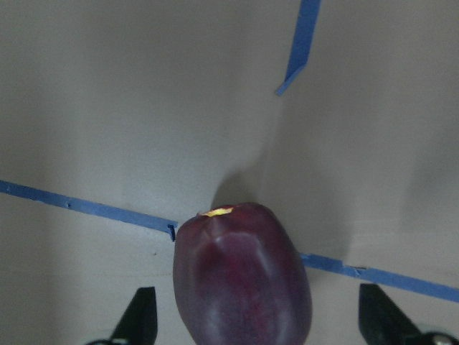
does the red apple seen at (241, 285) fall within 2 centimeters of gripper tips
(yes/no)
Yes
